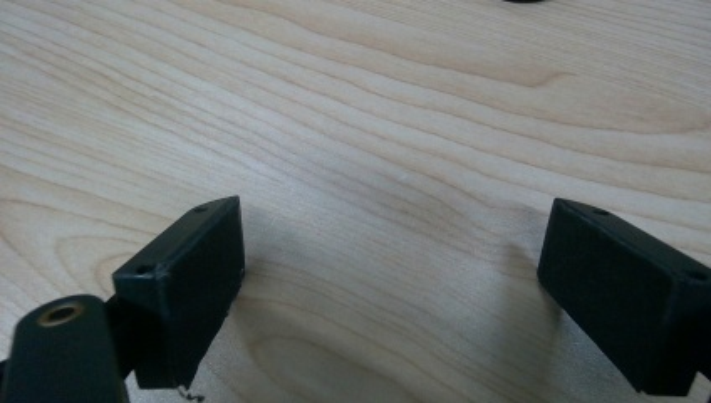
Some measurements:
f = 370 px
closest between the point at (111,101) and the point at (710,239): point at (710,239)
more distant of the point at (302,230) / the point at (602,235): point at (302,230)
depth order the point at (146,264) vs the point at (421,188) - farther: point at (421,188)
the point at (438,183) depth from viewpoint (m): 0.115
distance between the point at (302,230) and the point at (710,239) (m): 0.118
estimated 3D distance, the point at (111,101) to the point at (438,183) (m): 0.120
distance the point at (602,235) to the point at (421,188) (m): 0.052
